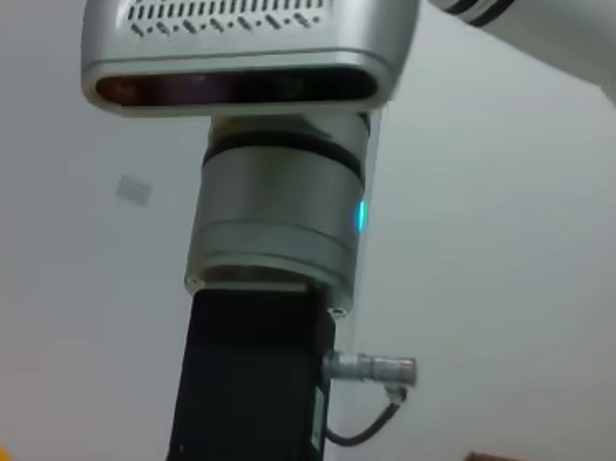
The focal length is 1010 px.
(1) Next, the distance between the spot at (73, 12) and the spot at (429, 337). Give it in meters. Use a full sentence.
Solution: Between the spot at (73, 12) and the spot at (429, 337), the distance is 1.9 meters.
(2) For this image, determine the depth of the spot at (445, 297). Give it in meters. Use a full sentence.
Solution: The spot at (445, 297) appears at a camera distance of 2.6 meters.
(3) Compare the depth of the spot at (429, 337) and the spot at (130, 196). Which is farther? Use a full sentence.
Solution: In this photo, of the spot at (429, 337) and the spot at (130, 196), the more distant one is the spot at (429, 337).
(4) Distance from camera: which is greater, the spot at (487, 349) or the spot at (73, 12)? Use a full sentence.
Solution: Of the spot at (487, 349) and the spot at (73, 12), the one with the larger depth is the spot at (487, 349).
(5) How far away from the viewer does the spot at (523, 226) sit? Give it in meters. Use a full sentence.
Solution: The z-distance from the camera to the spot at (523, 226) is 2.6 meters.
(6) What distance separates the spot at (462, 455) from the camera? Give it in meters. Use a full sentence.
Solution: The spot at (462, 455) lies at roughly 2.6 meters from the camera.
